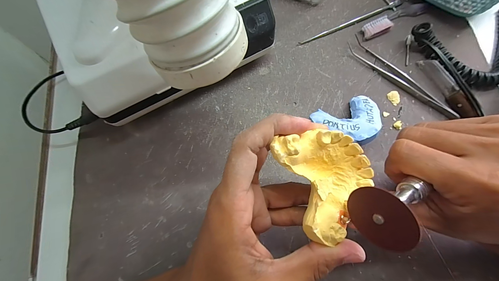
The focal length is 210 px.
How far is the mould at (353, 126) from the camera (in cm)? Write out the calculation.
Opposite edges: (318, 109), (375, 137)
Real size parallel to the image plane ≈ 6.6 cm
Apparent size = √((375 - 318)² + (137 - 109)²) = 64 px
Depth = focal length · real size / apparent size = 210 · 6.6 / 64 = 21.7 cm
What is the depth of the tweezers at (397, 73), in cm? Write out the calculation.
Opposite edges: (355, 36), (459, 118)
Real size parallel to the image plane ≈ 15.6 cm
Apparent size = √((459 - 355)² + (118 - 36)²) = 132 px
Depth = focal length · real size / apparent size = 210 · 15.6 / 132 = 24.8 cm
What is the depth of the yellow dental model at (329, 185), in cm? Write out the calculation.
Opposite edges: (288, 135), (334, 246)
Real size parallel to the image plane ≈ 7.2 cm
Apparent size = √((334 - 288)² + (246 - 135)²) = 120 px
Depth = focal length · real size / apparent size = 210 · 7.2 / 120 = 12.6 cm
